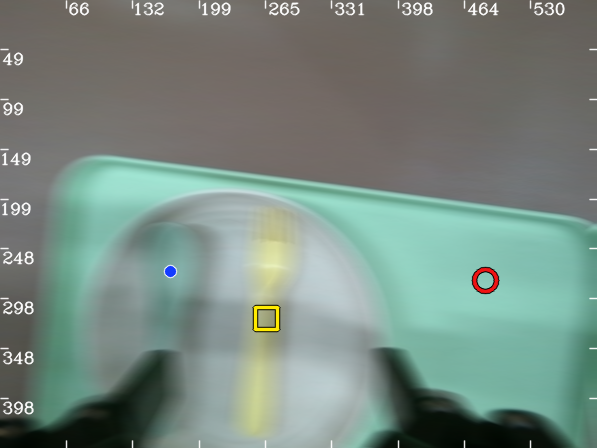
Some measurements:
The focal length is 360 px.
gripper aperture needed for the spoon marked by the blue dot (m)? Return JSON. {"result_m": 0.030}
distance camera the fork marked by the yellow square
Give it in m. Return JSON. {"result_m": 0.245}
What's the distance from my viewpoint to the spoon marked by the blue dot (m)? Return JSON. {"result_m": 0.254}
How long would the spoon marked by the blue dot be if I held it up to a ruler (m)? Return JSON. {"result_m": 0.079}
